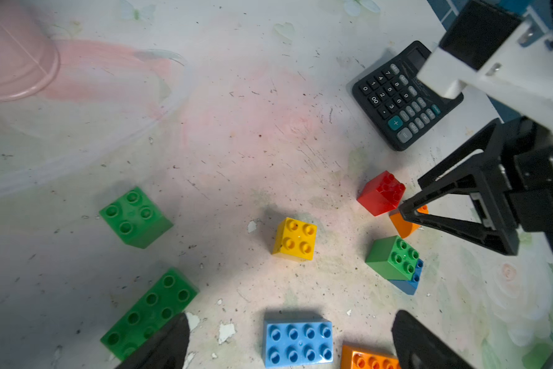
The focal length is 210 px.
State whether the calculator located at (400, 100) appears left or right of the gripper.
Relative to the end effector, the calculator located at (400, 100) falls on the right.
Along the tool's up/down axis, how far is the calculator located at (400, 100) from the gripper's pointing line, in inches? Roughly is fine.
The TCP, moving up or down in the tool frame to center on the calculator located at (400, 100), needs to go 3 inches up.
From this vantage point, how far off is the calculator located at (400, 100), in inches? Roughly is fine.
The distance between the lens and the calculator located at (400, 100) is 12 inches.
